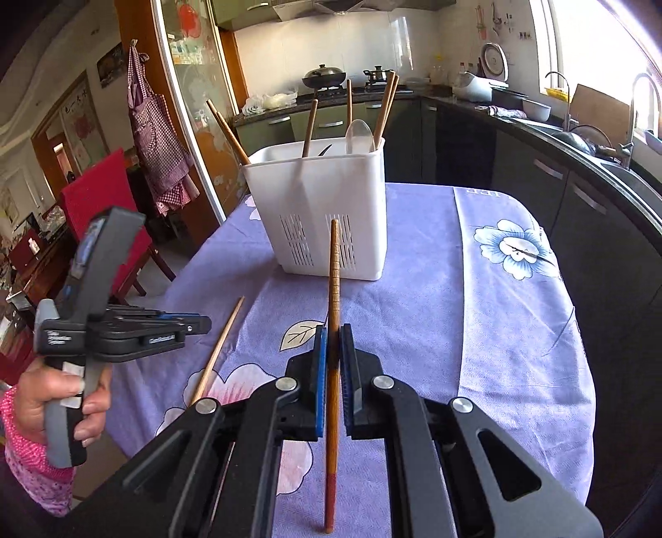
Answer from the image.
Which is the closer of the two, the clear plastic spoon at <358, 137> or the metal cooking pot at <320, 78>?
clear plastic spoon
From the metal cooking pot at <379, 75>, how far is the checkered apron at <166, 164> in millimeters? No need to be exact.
1537
